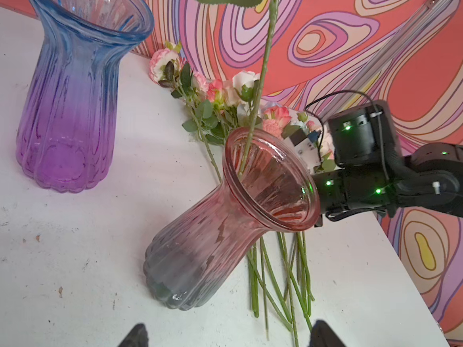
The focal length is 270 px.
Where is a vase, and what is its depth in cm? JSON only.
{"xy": [194, 254], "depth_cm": 27.3}
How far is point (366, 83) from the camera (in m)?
0.883
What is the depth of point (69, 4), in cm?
24.2
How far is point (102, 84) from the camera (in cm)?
25.8
